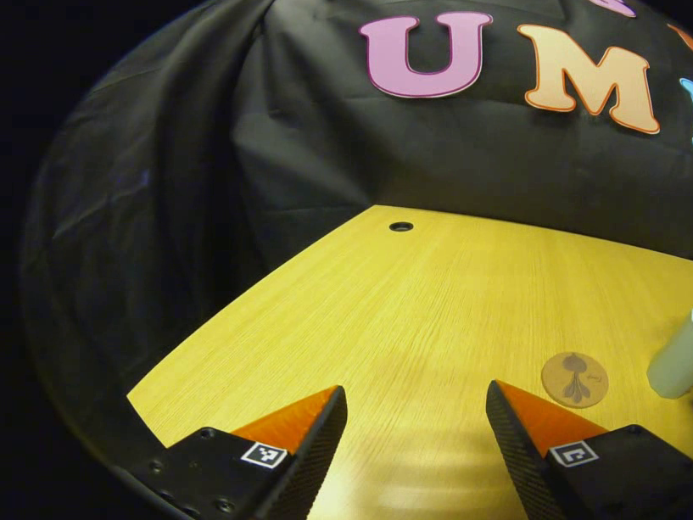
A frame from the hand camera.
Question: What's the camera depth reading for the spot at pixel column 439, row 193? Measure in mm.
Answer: 600

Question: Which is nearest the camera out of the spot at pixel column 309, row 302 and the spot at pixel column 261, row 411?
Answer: spot at pixel column 261, row 411

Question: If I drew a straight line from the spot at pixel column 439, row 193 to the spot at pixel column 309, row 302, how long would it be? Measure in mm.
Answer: 428

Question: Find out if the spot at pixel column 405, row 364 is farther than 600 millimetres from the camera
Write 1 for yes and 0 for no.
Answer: 0

